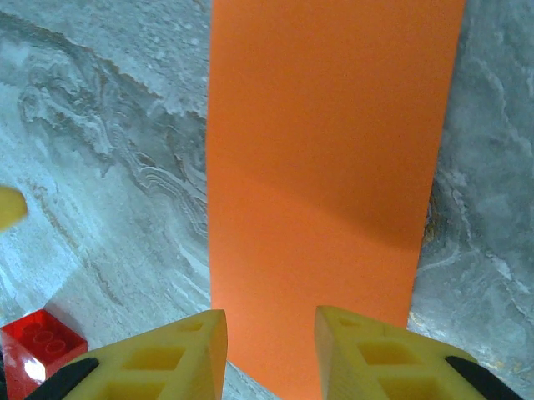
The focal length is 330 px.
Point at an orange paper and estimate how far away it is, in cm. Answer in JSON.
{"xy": [329, 91], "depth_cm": 12.5}
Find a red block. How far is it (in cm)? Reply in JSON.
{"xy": [39, 345], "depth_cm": 24.9}
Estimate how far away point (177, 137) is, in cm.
16.7
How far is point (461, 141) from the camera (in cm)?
10.7
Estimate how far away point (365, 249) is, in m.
0.13
